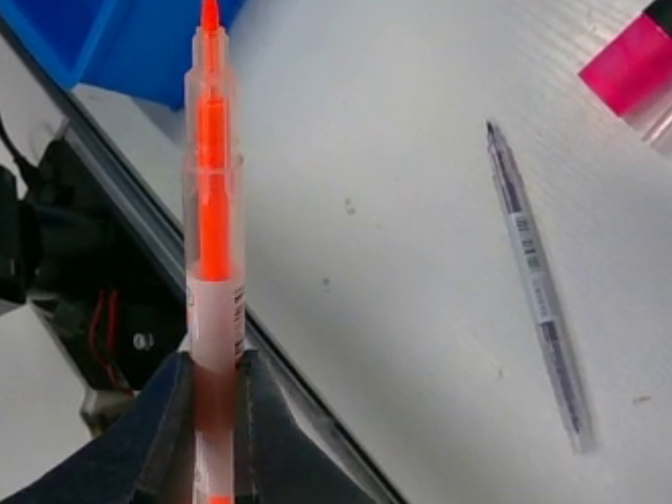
Q1. Which one's nearer, the spot at (150,207) or the spot at (440,162)? Reply in plain English.
A1. The spot at (440,162) is in front.

Q2. Give me the depth of the orange pen seen at (213,197). Give it in centimeters. Reply in plain English.
A2. I'd estimate 13.1 centimeters.

Q3. Measure the straight-line distance from the spot at (632,422) to the orange pen seen at (213,197). Give it in centimeters. Reply in plain English.
A3. Best guess: 24.2 centimeters.

Q4. So how far is the spot at (640,334) from the spot at (440,162)? Give it in centimeters. Reply in plain English.
A4. Best guess: 11.7 centimeters.

Q5. Check the photo: how much farther is the spot at (61,361) than the spot at (640,334)? Give it in centimeters. Reply in plain English.
A5. The gap is 23.0 centimeters.

Q6. Depth reading at the spot at (500,472)? Give it in centimeters. Reply in plain English.
A6. 34.7 centimeters or so.

